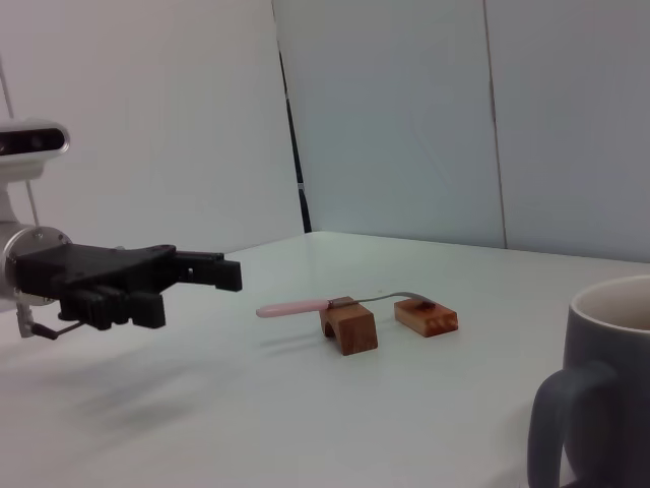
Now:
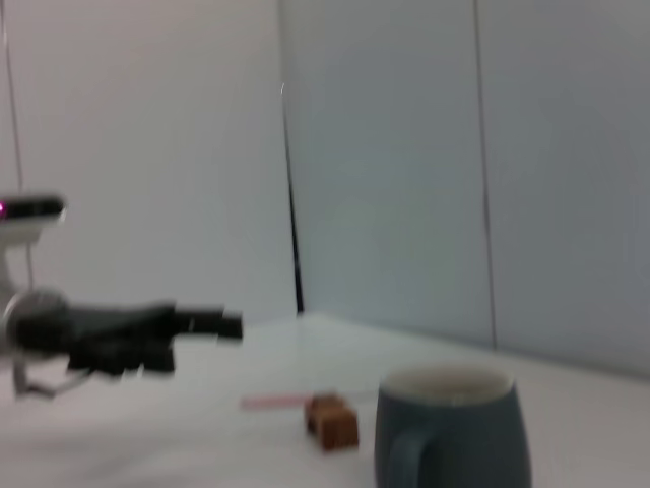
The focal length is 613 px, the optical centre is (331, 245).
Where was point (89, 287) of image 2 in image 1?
[94, 218]
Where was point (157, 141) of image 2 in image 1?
[146, 63]
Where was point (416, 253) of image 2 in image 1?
[422, 161]
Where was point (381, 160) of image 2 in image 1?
[380, 66]
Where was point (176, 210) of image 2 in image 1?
[173, 135]
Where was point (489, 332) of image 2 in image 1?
[499, 235]
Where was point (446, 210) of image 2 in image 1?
[451, 113]
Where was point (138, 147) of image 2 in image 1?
[127, 70]
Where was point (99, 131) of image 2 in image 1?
[84, 55]
